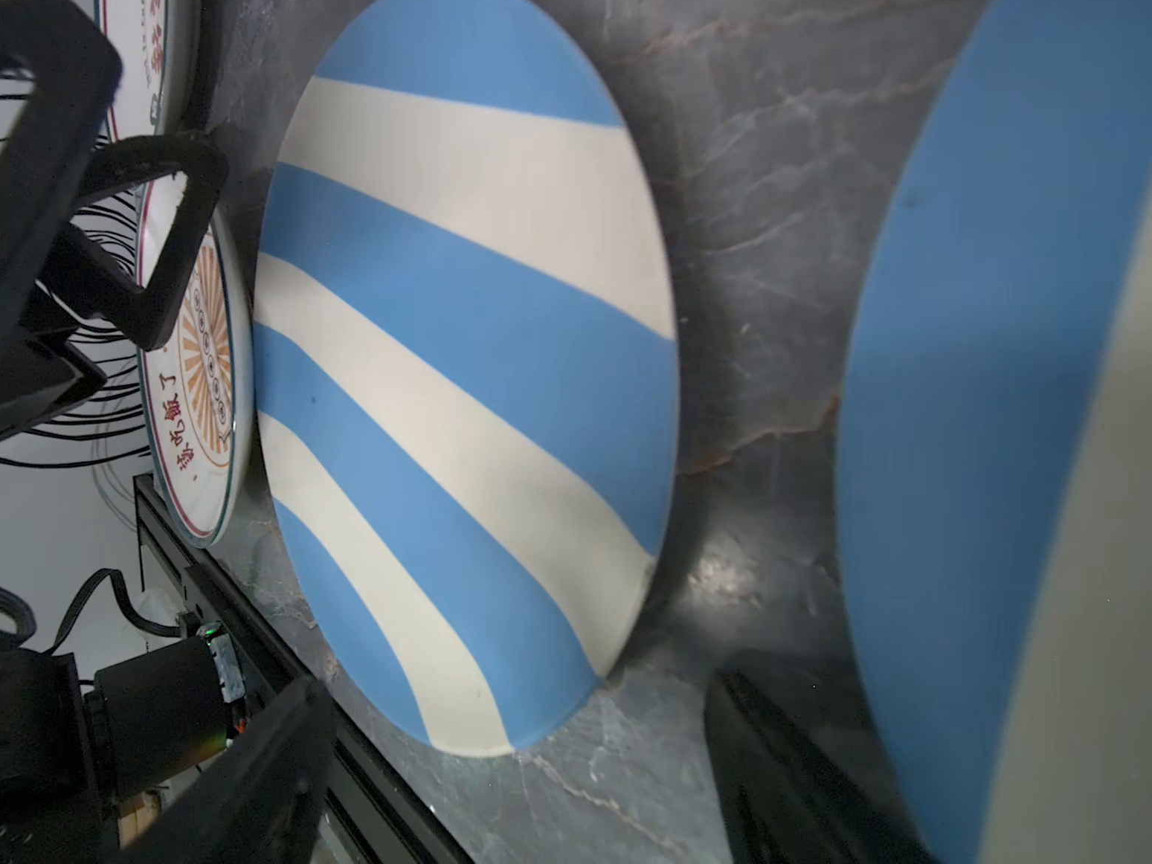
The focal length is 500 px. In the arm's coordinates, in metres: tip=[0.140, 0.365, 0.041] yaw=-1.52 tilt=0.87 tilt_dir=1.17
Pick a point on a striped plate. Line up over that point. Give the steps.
Striped plate: at (466, 326)
Spot straight below the gripper: (573, 658)
Offset right in the picture ≈ -0.043 m
Offset up in the picture ≈ 0.067 m
Picture right, in the arm's axes = (cos(yaw), sin(yaw)) = (cos(-1.52), sin(-1.52)) = (0.051, -0.999)
Picture up, in the arm's axes = (-sin(yaw), cos(yaw)) = (0.999, 0.051)
Move = offset right × picture right + offset up × picture up = -0.043 × (0.051, -0.999) + 0.067 × (0.999, 0.051) = (0.065, 0.046) m
New position = tip + move = (0.140, 0.365) + (0.065, 0.046) = (0.205, 0.411) m
Distance to move = √(0.065² + 0.046²) = 0.080 m
Lined up to begin with (within 0.02 m)? 0.080 ≥ 0.02, so no
